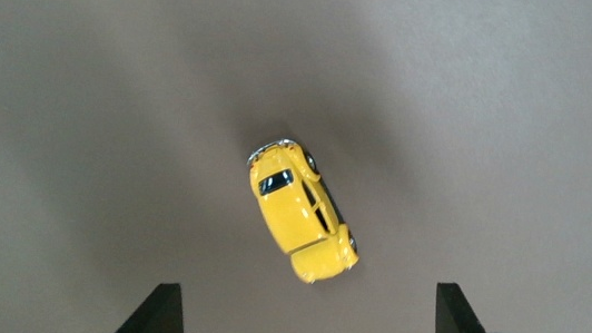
Ignore everything else; how wide is the yellow beetle car?

About 1.9 inches

The yellow beetle car, length end to end?

About 4.1 inches

What is the distance between the camera and the yellow beetle car?

About 11.3 inches

